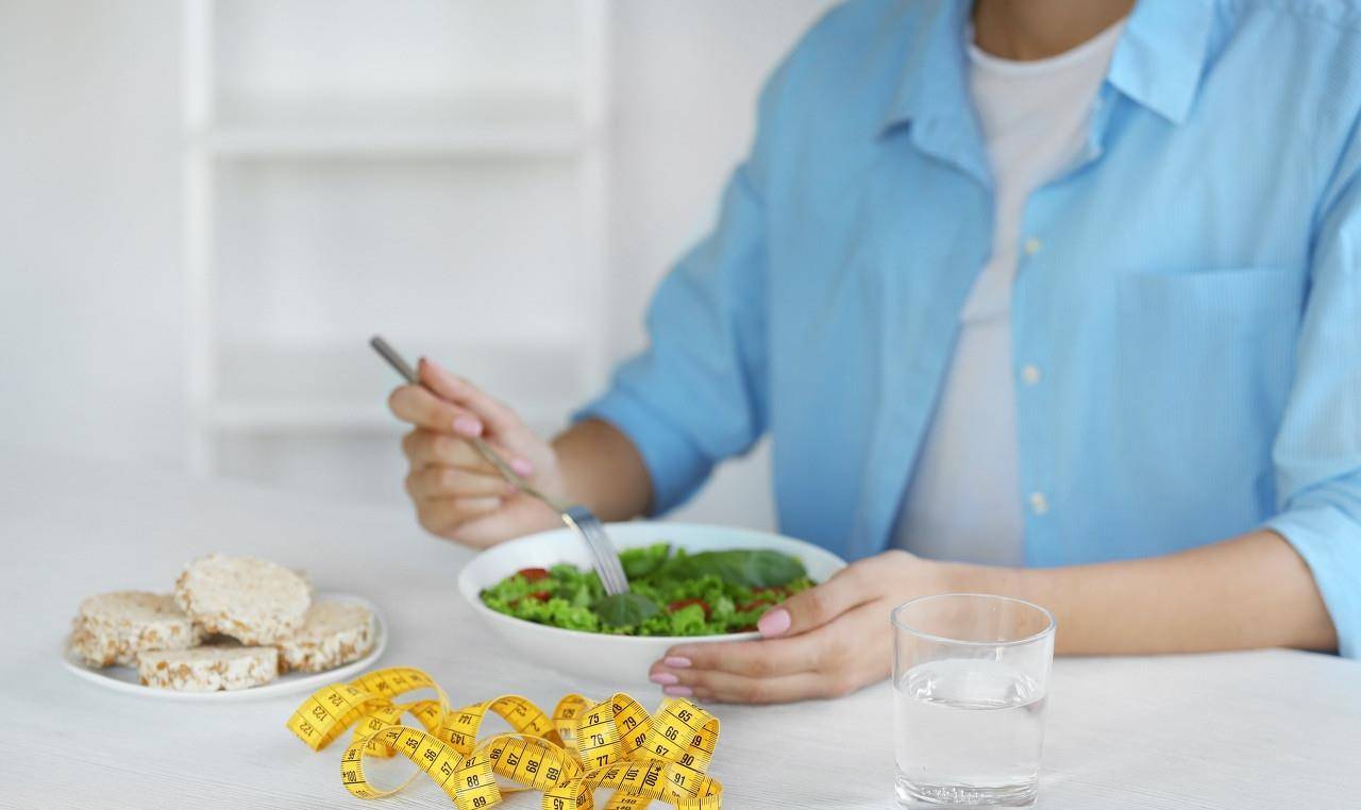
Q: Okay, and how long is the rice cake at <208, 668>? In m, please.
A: 0.07
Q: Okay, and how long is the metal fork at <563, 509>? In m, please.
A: 0.20
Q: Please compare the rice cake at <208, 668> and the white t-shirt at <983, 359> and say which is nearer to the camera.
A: rice cake
